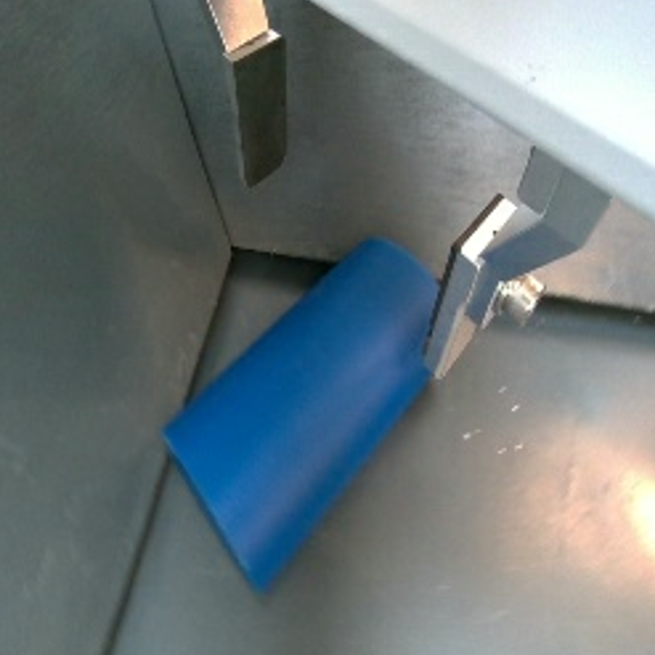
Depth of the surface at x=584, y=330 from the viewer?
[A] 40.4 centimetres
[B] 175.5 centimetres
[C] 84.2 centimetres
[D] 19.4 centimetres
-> [D] 19.4 centimetres
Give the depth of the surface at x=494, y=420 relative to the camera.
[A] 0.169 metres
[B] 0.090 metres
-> [A] 0.169 metres
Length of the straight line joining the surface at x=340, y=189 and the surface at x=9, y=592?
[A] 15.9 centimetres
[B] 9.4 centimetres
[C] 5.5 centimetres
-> [A] 15.9 centimetres
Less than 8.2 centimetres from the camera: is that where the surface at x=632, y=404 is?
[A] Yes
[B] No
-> [B] No
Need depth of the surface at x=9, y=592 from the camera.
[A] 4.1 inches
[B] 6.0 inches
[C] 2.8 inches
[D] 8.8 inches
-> [A] 4.1 inches
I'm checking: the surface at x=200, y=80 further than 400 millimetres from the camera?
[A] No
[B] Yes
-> [A] No
